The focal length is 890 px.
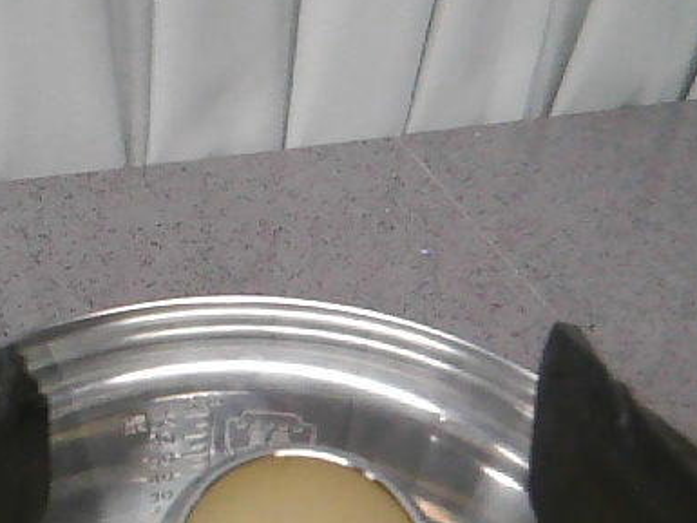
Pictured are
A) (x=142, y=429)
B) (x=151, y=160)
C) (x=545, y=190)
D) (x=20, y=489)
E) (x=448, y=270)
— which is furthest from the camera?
(x=545, y=190)

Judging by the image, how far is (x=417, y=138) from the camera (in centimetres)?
62.5

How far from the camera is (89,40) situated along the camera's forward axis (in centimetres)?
48.0

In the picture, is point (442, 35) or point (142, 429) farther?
point (442, 35)

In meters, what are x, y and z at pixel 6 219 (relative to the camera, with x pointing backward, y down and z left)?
(-0.494, -0.023, 0.192)

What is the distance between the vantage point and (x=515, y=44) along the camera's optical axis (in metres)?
0.621

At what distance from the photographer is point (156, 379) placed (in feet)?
0.823

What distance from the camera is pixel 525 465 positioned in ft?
0.796

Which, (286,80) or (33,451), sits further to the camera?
(286,80)

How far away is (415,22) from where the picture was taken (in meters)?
0.568

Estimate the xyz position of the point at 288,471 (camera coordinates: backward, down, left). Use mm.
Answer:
(-149, 35, 10)

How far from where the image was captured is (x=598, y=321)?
494 mm

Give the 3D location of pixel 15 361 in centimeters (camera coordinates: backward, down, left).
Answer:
(-10.1, 1.1, 3.8)

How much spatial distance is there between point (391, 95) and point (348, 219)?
0.113 metres

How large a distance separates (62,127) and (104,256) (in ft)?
0.289

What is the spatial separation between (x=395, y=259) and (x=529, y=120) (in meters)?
0.217

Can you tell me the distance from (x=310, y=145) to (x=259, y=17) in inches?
4.08

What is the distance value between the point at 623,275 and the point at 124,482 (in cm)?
35.9

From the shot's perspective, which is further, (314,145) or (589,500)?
(314,145)

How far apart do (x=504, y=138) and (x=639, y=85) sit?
0.460ft

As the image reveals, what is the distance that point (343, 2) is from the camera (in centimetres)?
53.5

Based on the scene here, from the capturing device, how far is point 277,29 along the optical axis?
54.1 cm

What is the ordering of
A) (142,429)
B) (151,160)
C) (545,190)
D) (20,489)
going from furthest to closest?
(545,190) → (151,160) → (142,429) → (20,489)
